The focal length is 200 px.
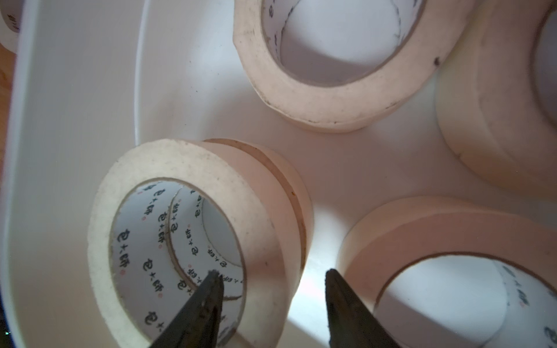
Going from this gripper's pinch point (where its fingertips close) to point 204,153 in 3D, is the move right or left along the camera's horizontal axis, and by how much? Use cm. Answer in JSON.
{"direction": "left", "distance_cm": 3.0}

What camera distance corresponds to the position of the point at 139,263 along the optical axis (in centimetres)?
11.6

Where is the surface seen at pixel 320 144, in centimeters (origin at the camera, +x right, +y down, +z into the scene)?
(3.4, -1.7, 13.8)

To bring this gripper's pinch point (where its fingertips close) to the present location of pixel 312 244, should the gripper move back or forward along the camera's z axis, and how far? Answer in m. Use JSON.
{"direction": "forward", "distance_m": 0.049}

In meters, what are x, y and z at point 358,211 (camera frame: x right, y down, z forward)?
(0.060, 0.027, 0.135)

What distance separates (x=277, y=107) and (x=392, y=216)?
8.5 centimetres

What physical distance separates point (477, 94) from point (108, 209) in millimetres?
184

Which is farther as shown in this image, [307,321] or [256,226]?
[307,321]

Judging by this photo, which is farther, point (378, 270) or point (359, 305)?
point (378, 270)

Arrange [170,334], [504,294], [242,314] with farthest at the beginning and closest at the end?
[504,294] → [242,314] → [170,334]

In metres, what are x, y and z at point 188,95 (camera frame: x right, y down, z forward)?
(-0.071, -0.058, 0.165)

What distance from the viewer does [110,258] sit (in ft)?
0.343

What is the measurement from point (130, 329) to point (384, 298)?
152 mm

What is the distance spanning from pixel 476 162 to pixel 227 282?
167 millimetres

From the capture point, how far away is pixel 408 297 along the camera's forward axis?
126 millimetres

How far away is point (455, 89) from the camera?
100mm

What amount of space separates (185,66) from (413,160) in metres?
0.179

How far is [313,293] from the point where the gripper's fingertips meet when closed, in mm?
68

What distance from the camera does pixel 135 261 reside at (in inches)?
4.47

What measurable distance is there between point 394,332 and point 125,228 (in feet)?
0.588

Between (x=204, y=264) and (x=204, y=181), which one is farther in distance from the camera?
(x=204, y=264)

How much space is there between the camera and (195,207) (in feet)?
0.512

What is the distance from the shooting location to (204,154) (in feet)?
0.271

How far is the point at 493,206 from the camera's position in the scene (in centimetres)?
11.2

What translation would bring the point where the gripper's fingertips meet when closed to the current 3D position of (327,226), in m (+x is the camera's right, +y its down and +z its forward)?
(0.039, -0.012, 0.046)

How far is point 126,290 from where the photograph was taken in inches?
4.19

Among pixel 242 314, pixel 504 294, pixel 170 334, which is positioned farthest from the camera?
pixel 504 294
